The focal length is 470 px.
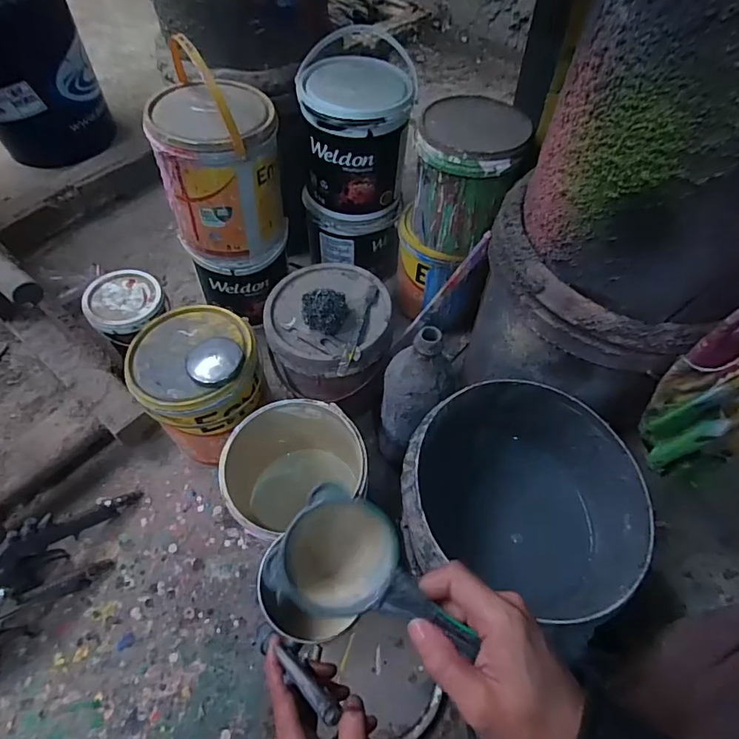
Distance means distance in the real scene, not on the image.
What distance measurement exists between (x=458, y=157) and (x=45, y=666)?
883mm

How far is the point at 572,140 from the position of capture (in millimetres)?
419

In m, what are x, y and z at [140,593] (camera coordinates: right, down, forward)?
(-0.334, 0.326, 0.685)

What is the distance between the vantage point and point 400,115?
27.34 inches

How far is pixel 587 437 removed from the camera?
23.23 inches

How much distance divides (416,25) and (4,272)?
5.386 feet

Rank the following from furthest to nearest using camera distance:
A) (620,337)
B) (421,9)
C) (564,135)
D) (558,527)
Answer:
(421,9) → (558,527) → (620,337) → (564,135)

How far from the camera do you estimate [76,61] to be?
1094mm

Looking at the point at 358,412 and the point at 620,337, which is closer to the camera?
the point at 620,337

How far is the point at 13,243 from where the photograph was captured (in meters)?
1.018

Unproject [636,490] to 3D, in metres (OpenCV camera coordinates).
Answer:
(0.295, 0.134, 0.520)

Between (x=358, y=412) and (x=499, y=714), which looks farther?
(x=358, y=412)

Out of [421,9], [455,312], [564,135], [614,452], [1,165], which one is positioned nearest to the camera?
[564,135]

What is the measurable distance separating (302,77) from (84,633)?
0.871m

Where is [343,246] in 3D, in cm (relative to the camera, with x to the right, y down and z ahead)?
(-5.1, -23.6, 90.4)

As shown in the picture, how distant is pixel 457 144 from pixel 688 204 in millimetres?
344

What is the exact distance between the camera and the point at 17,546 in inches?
25.44

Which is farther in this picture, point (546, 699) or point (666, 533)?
point (666, 533)

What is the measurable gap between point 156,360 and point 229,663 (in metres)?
0.428

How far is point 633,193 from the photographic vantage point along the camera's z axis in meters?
0.385

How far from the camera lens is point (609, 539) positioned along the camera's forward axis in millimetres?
567

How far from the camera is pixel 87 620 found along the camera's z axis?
26.14 inches

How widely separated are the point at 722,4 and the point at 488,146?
361 mm
